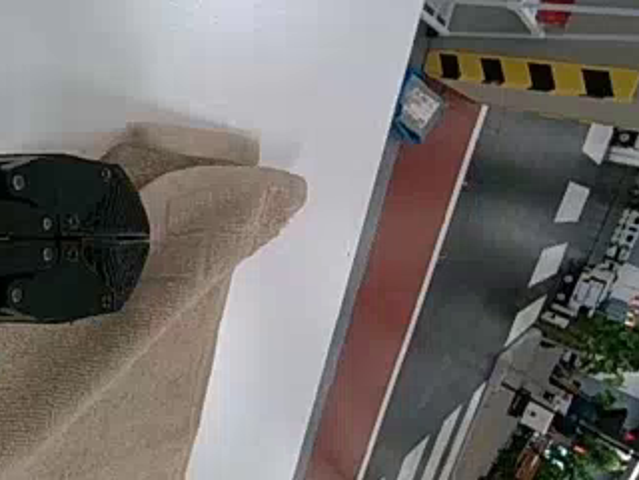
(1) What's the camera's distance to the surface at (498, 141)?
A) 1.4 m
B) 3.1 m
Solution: B) 3.1 m
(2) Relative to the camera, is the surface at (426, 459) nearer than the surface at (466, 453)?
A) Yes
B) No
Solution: A) Yes
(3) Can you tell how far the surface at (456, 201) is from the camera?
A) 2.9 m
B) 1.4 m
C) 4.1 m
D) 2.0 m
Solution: A) 2.9 m
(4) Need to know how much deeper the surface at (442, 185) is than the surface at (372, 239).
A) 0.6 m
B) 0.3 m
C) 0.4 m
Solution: C) 0.4 m
